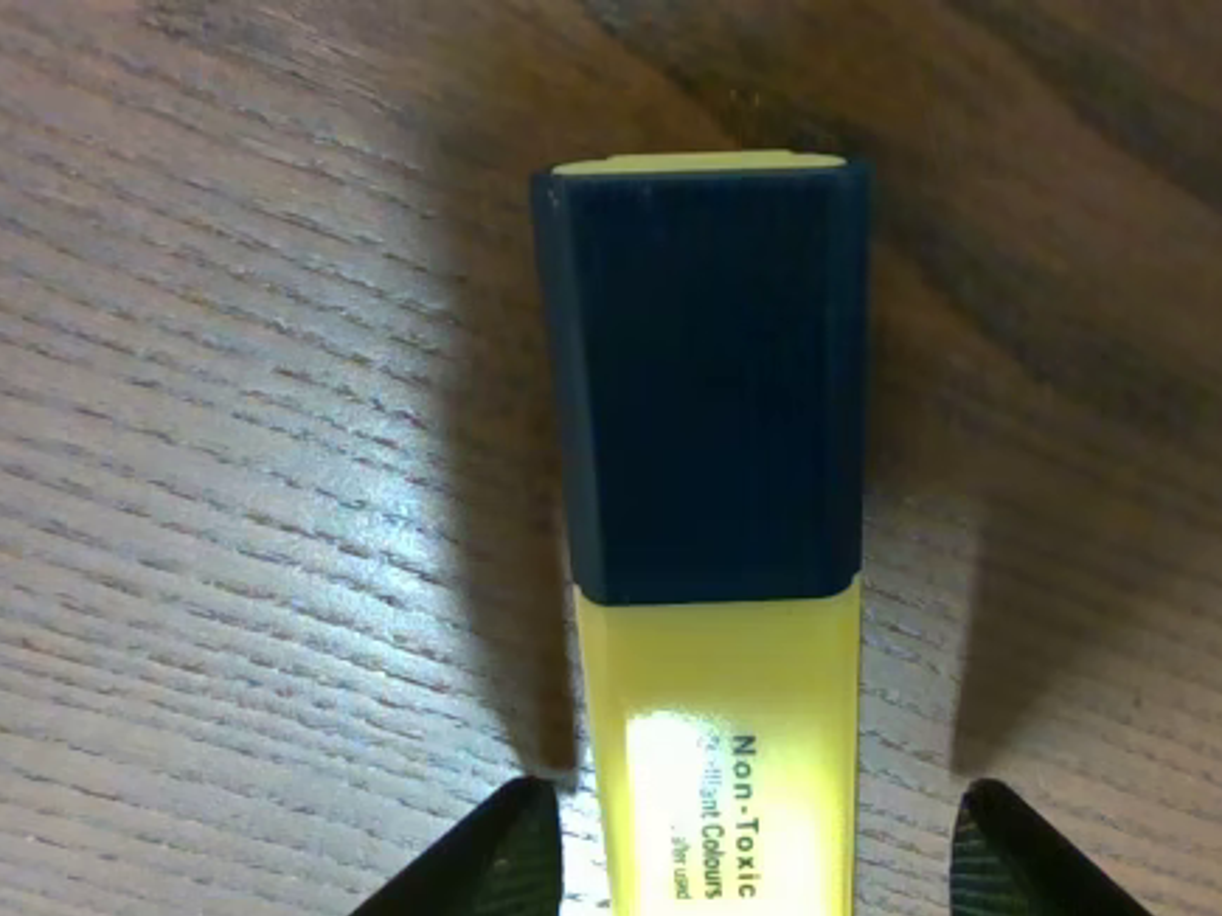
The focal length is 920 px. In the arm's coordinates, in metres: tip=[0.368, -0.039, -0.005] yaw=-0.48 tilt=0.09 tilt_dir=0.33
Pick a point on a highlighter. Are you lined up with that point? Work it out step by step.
Highlighter: at (700, 248)
Where the gripper would land: (739, 830)
Offset right in the picture ≈ -0.004 m
Offset up in the picture ≈ 0.060 m
Picture right, in the arm's axes = (cos(yaw), sin(yaw)) = (cos(-0.48), sin(-0.48)) = (0.887, -0.462)
Picture up, in the arm's axes = (-sin(yaw), cos(yaw)) = (0.462, 0.887)
Move = offset right * picture right + offset up * picture up = -0.004 * (0.887, -0.462) + 0.060 * (0.462, 0.887) = (0.024, 0.055) m
New position = tip + move = (0.368, -0.039) + (0.024, 0.055) = (0.392, 0.016) m
Length of the move = sqrt(0.024^2 + 0.055^2) = 0.060 m
Lined up (within 0.02 m)? 0.060 >= 0.02, so no
